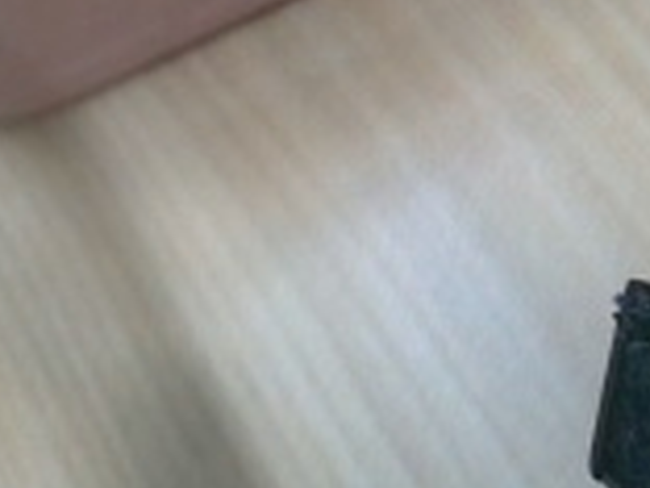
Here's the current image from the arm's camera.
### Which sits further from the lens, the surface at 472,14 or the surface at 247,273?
the surface at 472,14

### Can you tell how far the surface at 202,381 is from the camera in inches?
7.3 inches

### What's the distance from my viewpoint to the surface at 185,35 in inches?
8.7 inches

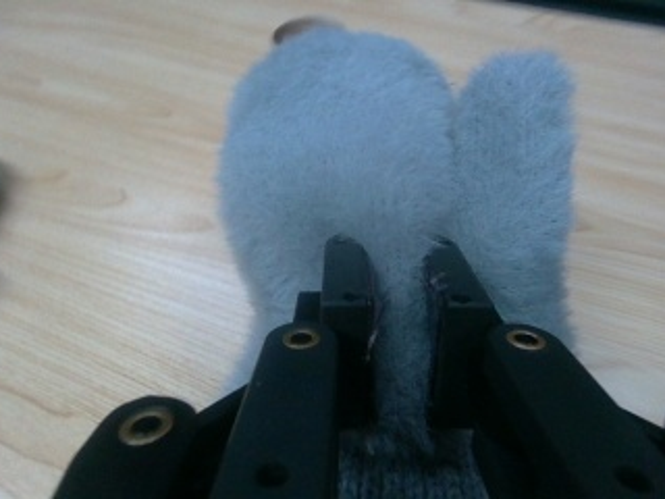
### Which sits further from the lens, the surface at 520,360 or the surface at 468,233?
the surface at 468,233

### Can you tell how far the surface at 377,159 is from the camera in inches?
4.4 inches

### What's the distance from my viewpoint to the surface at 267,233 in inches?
4.6 inches

